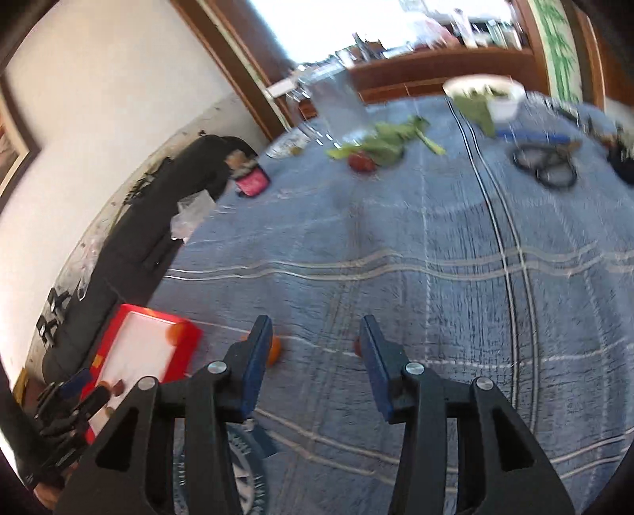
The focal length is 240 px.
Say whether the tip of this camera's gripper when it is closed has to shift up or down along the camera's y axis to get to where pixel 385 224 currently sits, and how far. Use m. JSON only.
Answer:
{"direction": "up", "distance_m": 0.072}

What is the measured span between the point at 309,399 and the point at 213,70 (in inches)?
73.42

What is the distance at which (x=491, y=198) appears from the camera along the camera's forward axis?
18.3 centimetres

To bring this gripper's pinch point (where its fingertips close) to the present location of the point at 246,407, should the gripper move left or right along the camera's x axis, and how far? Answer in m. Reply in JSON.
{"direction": "left", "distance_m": 0.023}

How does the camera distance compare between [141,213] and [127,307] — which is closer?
[127,307]

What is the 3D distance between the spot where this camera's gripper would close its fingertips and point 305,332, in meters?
0.081

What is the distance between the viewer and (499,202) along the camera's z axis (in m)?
0.175

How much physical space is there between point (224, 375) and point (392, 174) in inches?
11.35

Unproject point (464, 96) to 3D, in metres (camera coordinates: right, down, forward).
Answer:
(0.227, -0.248, 0.250)

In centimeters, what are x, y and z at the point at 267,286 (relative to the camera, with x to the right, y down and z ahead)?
(-5.1, 2.7, 26.6)

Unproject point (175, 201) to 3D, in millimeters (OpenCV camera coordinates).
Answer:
(-692, -299, 1052)

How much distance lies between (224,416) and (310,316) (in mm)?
156

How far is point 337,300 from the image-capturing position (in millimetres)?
215

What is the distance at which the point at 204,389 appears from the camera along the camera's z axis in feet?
0.217

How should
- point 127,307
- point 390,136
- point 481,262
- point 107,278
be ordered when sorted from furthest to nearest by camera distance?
point 107,278 → point 127,307 → point 390,136 → point 481,262

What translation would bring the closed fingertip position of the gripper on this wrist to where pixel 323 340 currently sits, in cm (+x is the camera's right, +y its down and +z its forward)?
(0.6, 2.9, 6.5)

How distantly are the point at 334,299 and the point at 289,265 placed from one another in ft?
0.252

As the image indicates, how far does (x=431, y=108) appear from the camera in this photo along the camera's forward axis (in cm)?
36.9

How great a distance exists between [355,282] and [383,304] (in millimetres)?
37

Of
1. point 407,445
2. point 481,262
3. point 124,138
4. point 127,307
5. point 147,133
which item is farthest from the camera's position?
point 147,133

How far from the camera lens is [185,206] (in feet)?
2.787

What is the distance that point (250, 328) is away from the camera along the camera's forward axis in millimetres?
240

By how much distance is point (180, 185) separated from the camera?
106.8cm

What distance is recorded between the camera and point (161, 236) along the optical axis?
3.301 feet

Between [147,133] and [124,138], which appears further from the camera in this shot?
[147,133]

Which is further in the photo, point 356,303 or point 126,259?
point 126,259

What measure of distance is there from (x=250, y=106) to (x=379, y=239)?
56.78 inches
